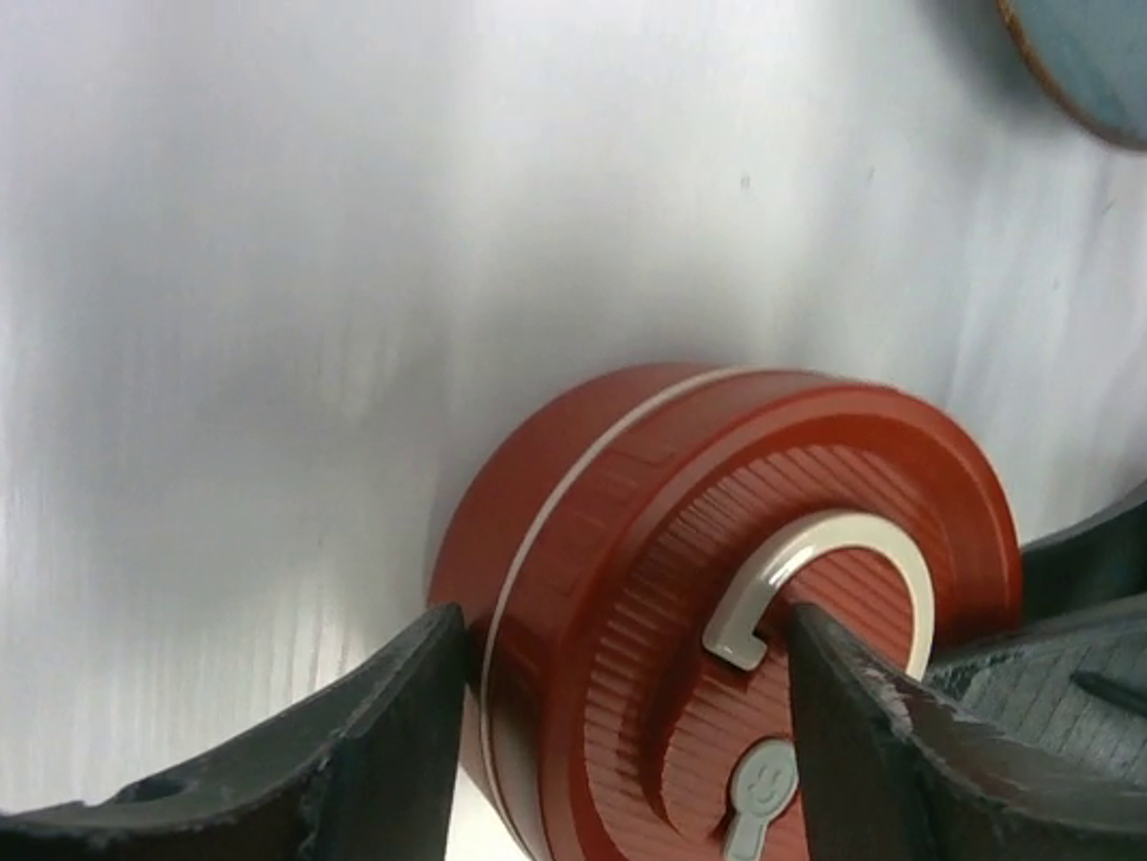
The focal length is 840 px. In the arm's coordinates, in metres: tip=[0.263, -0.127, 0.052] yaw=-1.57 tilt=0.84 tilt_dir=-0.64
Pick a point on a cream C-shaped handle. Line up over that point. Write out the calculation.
Cream C-shaped handle: pixel (821, 535)
Spot straight below the gripper: (626, 621)
Gap right in the picture: about 0.027 m
Gap up in the picture: about 0.017 m
Picture right, in the arm's axes = (cos(yaw), sin(yaw)) = (cos(-1.57), sin(-1.57)) = (0.001, -1.000)
Picture up, in the arm's axes = (-sin(yaw), cos(yaw)) = (1.000, 0.001)
Move = gap right * picture right + gap up * picture up = 0.027 * (0.001, -1.000) + 0.017 * (1.000, 0.001) = (0.017, -0.027) m
Goal = tip + move = (0.263, -0.127) + (0.017, -0.027) = (0.280, -0.154) m
Distance to move = sqrt(0.017^2 + (-0.027)^2) = 0.032 m
Lined up already (within 0.02 m)? 0.032 >= 0.02, so no
